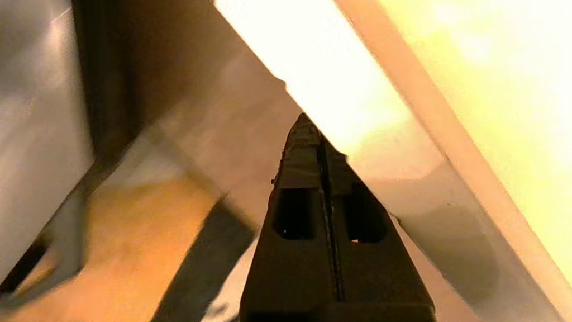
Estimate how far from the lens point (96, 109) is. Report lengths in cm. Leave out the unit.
29.6
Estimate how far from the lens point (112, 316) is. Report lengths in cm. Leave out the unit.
68.7
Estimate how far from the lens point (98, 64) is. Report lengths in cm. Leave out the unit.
29.2
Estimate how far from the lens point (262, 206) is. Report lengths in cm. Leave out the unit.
59.5
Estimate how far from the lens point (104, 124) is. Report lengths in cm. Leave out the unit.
31.1
